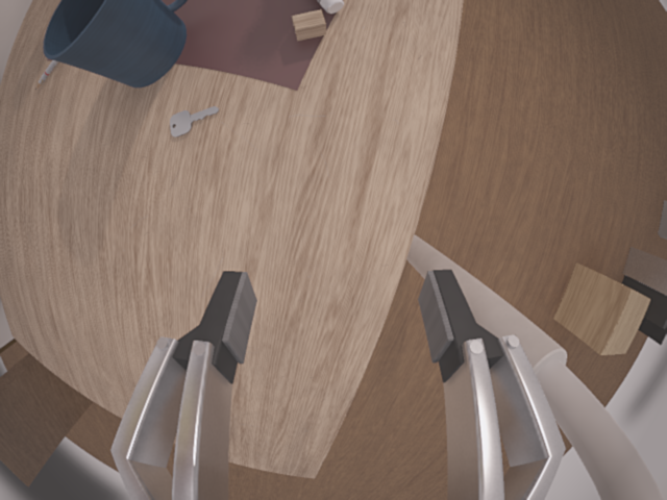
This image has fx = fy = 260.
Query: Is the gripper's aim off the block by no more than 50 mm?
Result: Nope
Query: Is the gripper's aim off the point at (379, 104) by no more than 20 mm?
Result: Nope
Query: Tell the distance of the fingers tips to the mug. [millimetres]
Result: Approx. 233 mm
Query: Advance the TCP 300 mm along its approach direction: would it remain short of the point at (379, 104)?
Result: Nope
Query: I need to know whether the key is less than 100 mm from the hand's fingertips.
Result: Nope
